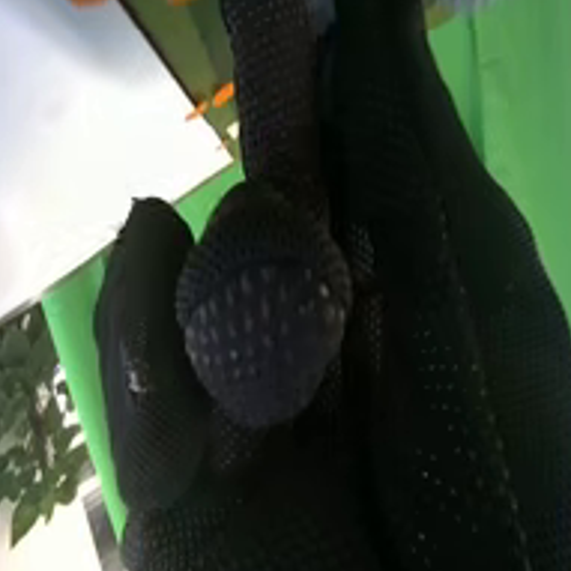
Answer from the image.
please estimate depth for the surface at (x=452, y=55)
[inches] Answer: 42.3 inches, roughly.
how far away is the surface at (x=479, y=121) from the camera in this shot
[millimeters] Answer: The camera is 1077 millimeters from the surface at (x=479, y=121).
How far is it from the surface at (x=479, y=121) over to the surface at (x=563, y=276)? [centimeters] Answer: Straight line: 37.0 centimeters.
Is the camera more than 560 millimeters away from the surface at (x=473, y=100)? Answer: Yes.
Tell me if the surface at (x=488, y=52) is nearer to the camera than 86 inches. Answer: Yes.
